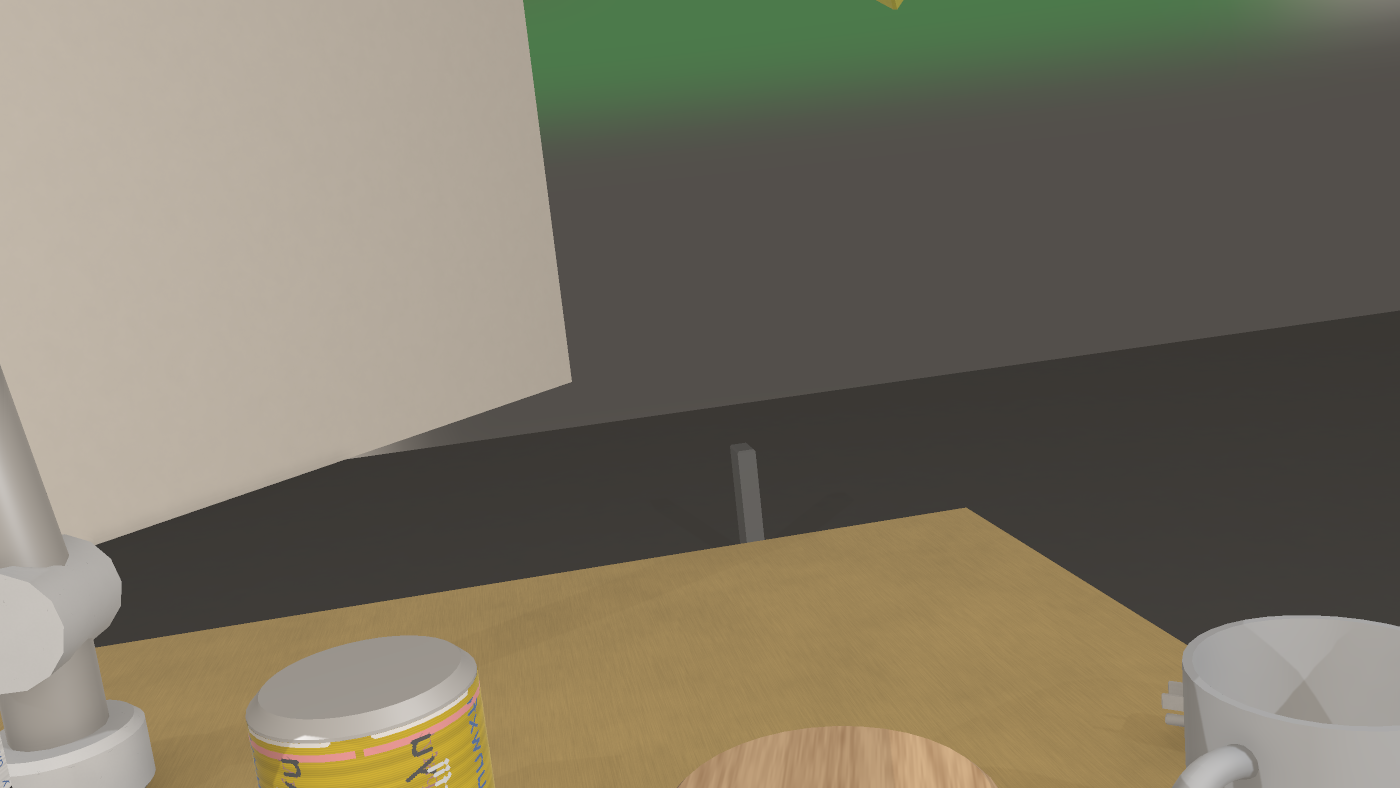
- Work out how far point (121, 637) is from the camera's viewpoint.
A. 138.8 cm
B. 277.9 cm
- B
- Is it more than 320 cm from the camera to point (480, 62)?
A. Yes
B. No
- A
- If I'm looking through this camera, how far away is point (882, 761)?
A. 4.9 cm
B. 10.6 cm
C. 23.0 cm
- C
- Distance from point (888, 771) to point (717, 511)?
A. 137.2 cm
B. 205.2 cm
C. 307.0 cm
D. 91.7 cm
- C
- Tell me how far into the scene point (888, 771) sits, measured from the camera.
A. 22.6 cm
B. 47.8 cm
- A
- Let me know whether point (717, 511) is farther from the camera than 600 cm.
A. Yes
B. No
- B
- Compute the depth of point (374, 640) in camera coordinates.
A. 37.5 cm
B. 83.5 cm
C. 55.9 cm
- A
